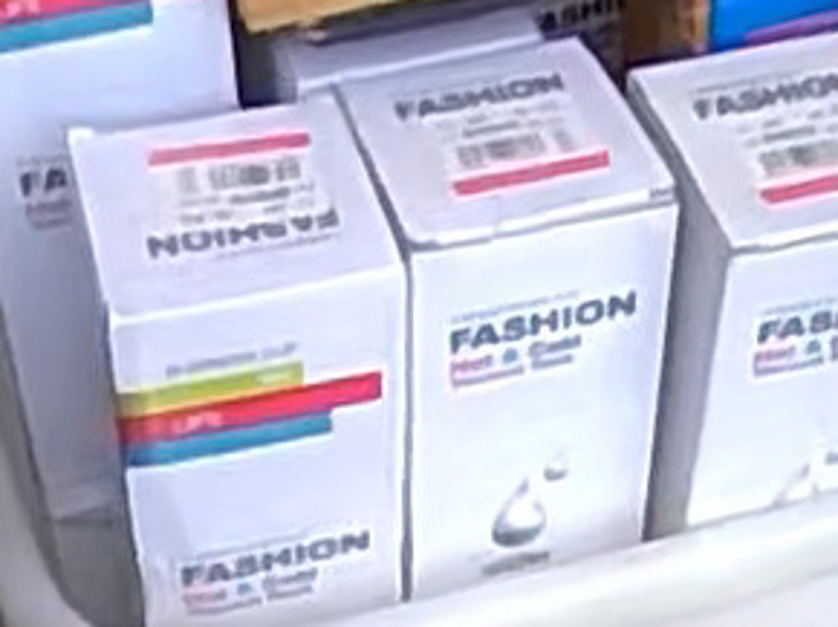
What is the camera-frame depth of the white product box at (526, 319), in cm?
60.9
